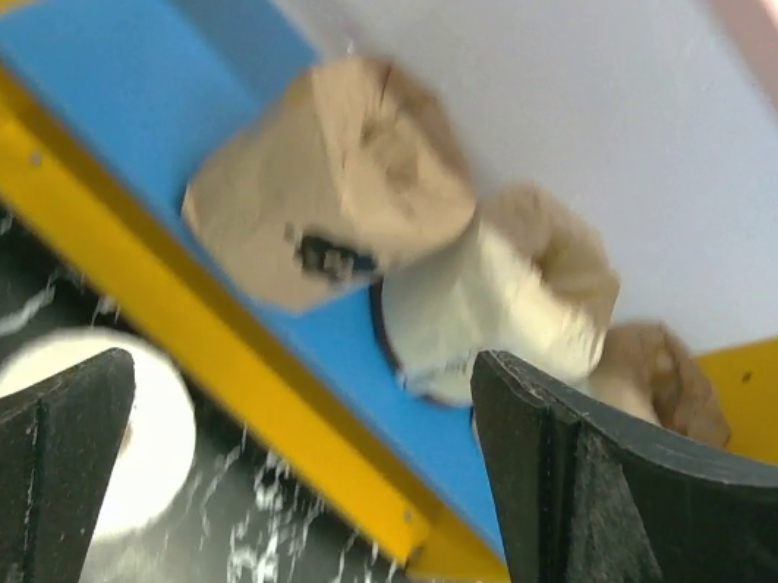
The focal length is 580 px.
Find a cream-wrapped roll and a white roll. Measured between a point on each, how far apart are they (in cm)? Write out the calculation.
Cream-wrapped roll: pixel (526, 287), depth ≈ 30.1 cm
White roll: pixel (154, 457), depth ≈ 31.8 cm
Offset in the image plane ≈ 22.1 cm
Depth offset = 31.8 - 30.1 = 1.7 cm
Total distance = √(offset in the image plane² + depth offset²) = √(22.1² + 1.7²) = 22.2 cm
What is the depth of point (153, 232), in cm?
44.4
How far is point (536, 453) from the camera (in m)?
0.106
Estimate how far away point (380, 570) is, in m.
0.496
